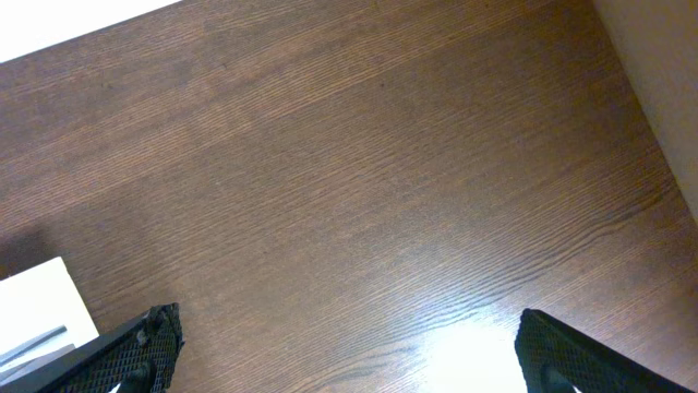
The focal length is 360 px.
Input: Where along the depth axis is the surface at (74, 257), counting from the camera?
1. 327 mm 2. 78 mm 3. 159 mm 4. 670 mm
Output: 1. 327 mm
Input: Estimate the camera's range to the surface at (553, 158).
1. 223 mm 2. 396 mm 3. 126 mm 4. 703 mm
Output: 2. 396 mm
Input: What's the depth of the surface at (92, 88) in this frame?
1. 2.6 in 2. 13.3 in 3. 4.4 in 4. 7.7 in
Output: 2. 13.3 in
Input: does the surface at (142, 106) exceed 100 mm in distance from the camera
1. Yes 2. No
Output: 1. Yes
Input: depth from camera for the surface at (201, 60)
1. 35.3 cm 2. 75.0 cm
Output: 1. 35.3 cm
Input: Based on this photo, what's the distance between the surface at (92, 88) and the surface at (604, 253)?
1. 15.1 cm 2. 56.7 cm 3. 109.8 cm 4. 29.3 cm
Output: 2. 56.7 cm
